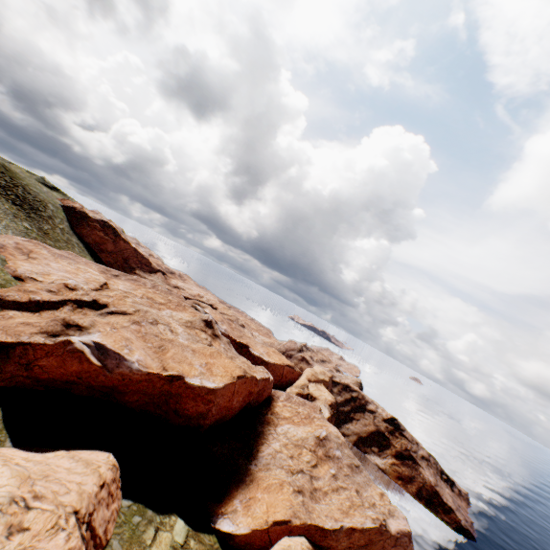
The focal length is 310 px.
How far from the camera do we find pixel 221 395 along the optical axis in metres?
36.0

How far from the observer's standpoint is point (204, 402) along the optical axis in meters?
34.8

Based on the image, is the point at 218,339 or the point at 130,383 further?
the point at 218,339

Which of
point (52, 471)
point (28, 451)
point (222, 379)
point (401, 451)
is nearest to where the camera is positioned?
point (52, 471)

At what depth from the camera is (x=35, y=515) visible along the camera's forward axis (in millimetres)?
16338

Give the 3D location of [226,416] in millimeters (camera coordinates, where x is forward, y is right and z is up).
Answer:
(41979, -6656, -19111)

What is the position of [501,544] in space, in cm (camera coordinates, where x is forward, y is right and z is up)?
(6286, 4345, -5192)

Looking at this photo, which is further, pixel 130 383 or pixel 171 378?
pixel 171 378

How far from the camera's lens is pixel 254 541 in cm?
2884

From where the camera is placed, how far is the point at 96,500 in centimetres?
2046

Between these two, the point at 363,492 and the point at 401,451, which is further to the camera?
the point at 401,451

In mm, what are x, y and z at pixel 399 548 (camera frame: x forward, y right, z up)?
(33988, 12977, -28831)

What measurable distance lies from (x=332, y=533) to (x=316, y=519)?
1803 millimetres

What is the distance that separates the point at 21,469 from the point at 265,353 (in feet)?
176

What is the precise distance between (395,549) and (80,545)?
32.0 metres

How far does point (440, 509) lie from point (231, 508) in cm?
4952

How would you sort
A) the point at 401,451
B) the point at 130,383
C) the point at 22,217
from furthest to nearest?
the point at 401,451, the point at 22,217, the point at 130,383

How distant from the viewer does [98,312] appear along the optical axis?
3680 centimetres

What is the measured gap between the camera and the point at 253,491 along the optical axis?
33213 mm

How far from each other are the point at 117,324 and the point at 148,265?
151 feet

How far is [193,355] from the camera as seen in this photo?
39488 mm

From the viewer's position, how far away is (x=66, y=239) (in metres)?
56.2

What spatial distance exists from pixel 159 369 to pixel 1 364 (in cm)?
1303
